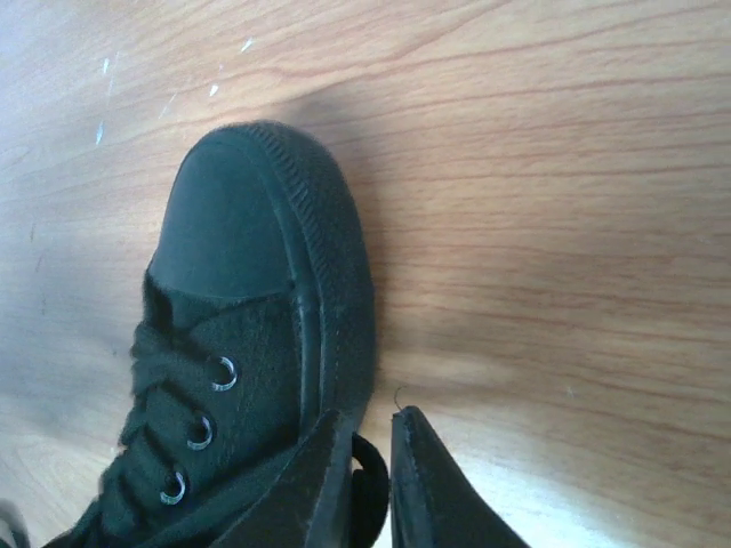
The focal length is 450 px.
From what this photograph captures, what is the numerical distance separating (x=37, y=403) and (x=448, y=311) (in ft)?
0.920

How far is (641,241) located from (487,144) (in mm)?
47

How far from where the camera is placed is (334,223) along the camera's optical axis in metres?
0.116

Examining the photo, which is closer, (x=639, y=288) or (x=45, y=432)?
(x=639, y=288)

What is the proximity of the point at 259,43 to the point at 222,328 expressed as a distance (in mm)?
124

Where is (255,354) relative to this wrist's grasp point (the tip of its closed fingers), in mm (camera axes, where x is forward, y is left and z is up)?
(18, 29, 13)

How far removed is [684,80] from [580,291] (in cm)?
5.2

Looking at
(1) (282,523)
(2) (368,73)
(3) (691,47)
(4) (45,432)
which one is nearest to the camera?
(1) (282,523)

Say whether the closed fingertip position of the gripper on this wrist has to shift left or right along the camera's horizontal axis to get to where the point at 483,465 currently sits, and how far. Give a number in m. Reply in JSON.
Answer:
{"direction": "right", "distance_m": 0.030}

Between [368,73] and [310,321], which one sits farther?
[368,73]

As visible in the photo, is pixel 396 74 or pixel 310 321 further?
pixel 396 74

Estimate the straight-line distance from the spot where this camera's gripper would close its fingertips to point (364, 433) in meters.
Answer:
0.048

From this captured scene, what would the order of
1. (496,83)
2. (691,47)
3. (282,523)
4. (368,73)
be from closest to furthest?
(282,523) < (691,47) < (496,83) < (368,73)

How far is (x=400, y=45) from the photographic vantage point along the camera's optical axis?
142mm

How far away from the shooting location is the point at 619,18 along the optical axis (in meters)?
0.107

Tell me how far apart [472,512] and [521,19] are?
12.2cm

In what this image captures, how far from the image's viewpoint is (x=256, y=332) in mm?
114

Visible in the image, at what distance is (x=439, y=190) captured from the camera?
0.431 feet

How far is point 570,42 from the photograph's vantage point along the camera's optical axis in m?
0.113

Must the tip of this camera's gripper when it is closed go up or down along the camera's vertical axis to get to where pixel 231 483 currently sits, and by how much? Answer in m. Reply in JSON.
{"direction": "down", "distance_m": 0.020}

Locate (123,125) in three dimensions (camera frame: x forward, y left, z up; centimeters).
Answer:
(23.7, 12.9, 7.9)

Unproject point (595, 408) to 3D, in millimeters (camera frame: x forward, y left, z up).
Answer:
(105, -54, -32)

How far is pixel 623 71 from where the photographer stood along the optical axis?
10.6cm

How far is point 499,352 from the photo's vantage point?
0.119 m

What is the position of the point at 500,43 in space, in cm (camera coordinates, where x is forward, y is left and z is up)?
(12.4, -3.7, 6.4)

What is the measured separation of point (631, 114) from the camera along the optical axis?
0.105 metres

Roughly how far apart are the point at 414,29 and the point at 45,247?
0.269 m
